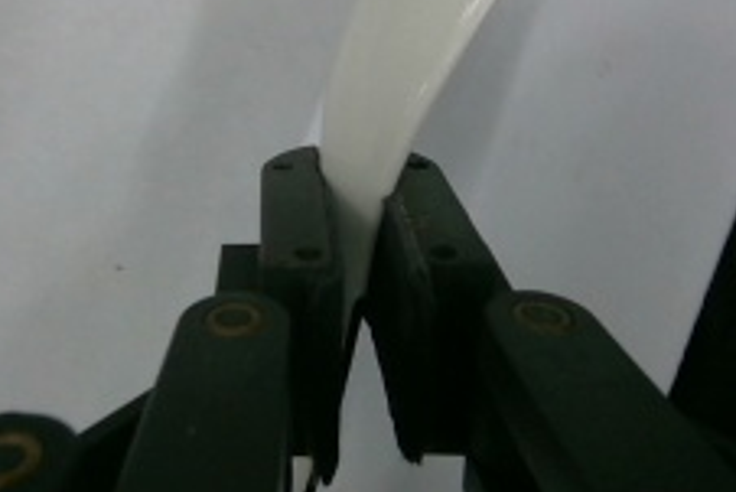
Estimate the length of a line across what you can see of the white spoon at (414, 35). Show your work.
Real size: about 1.5 cm
Opposite edges: (357, 6), (459, 58)
Size in pixels = sqrt((459 - 357)^2 + (58 - 6)^2) = 114 px
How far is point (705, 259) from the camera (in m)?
0.14
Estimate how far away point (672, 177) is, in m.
0.14
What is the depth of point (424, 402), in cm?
7.5
